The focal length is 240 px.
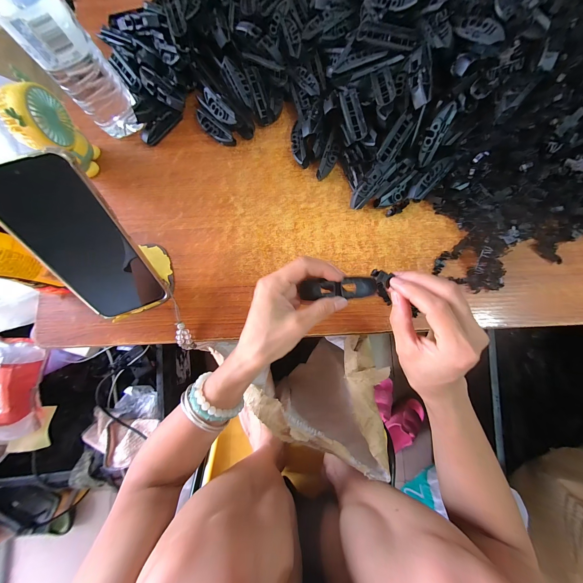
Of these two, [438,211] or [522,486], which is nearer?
[438,211]

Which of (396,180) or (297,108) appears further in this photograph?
(297,108)

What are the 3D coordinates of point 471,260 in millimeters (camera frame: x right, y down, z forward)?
(237, -41, 321)

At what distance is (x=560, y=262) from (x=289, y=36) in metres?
0.481

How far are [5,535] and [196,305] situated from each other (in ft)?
3.503

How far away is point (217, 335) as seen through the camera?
32.4 cm

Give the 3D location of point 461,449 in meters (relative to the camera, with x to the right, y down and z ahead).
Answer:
(0.168, 0.157, 0.242)

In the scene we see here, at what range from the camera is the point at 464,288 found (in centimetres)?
32.1

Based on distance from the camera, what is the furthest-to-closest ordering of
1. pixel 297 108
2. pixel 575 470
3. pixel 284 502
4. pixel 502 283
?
1. pixel 575 470
2. pixel 297 108
3. pixel 502 283
4. pixel 284 502

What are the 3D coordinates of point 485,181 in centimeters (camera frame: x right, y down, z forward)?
(24.2, -13.7, 30.5)

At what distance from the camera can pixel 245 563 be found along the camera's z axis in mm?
168

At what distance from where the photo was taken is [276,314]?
21.3 centimetres

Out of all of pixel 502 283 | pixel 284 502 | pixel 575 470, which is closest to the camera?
pixel 284 502

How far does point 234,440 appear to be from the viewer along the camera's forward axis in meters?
0.490

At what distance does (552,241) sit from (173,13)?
596 millimetres

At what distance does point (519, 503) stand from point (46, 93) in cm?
103.0

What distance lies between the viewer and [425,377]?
8.41 inches

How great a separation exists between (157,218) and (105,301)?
134 millimetres

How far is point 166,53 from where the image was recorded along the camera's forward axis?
0.345 metres

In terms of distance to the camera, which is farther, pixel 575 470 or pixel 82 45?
pixel 575 470

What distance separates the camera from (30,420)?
55.6cm

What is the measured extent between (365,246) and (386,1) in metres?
0.305

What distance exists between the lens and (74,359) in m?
0.655
